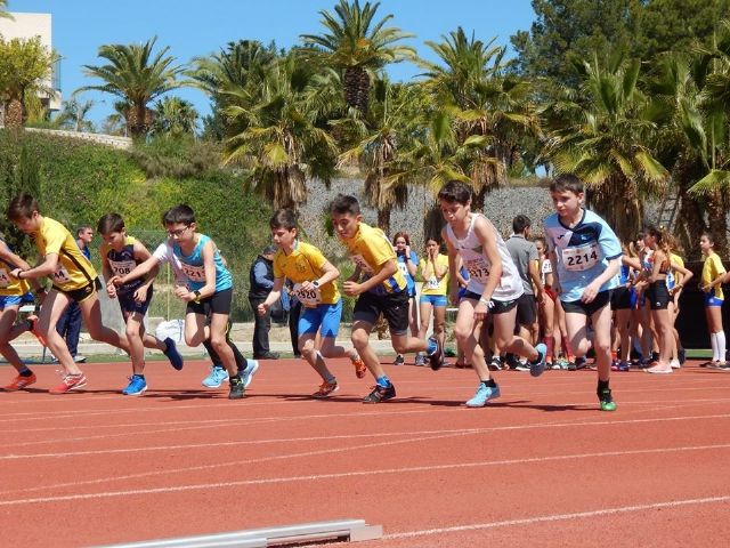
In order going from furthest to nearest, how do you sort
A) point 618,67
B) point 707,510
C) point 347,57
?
point 347,57, point 618,67, point 707,510

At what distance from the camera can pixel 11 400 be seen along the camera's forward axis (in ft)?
41.6

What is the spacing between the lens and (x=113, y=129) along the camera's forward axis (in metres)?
71.8

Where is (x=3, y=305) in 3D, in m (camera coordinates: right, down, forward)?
(-3.96, 0.34, 13.52)

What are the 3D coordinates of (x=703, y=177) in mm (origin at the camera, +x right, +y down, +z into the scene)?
(9394, -2677, 34281)

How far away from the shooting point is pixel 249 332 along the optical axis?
29.2 metres

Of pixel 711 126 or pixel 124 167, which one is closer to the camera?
pixel 711 126

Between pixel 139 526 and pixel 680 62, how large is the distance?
3021cm

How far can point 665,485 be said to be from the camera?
6.79 meters

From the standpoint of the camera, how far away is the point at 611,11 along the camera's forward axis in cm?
7338

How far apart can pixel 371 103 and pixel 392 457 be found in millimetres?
38104

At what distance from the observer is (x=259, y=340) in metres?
21.5

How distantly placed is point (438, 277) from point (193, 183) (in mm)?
34149

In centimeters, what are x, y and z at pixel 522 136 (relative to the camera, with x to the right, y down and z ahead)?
(548, -477, 4281)

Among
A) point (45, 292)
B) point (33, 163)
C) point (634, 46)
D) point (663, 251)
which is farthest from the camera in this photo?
point (634, 46)

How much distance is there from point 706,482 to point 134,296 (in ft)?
23.9

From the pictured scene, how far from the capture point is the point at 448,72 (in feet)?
152

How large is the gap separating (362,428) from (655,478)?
9.52 feet

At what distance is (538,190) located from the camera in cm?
5106

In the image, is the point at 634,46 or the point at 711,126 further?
the point at 634,46

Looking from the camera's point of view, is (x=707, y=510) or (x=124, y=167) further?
(x=124, y=167)

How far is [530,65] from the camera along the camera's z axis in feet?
247

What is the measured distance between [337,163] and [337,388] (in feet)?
93.7
